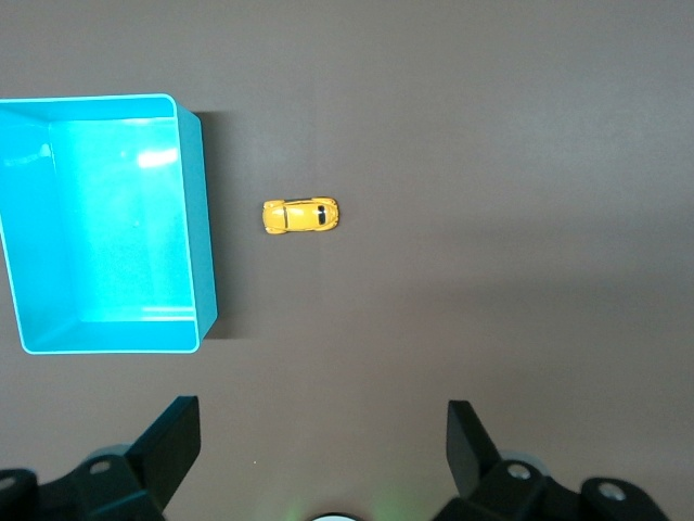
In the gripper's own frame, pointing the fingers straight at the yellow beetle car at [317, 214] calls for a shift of 0.036 metres left and 0.095 metres up.
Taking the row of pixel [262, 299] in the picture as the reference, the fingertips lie below it.
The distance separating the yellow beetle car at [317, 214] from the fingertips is 0.432 metres.
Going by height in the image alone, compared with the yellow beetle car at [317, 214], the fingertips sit lower.
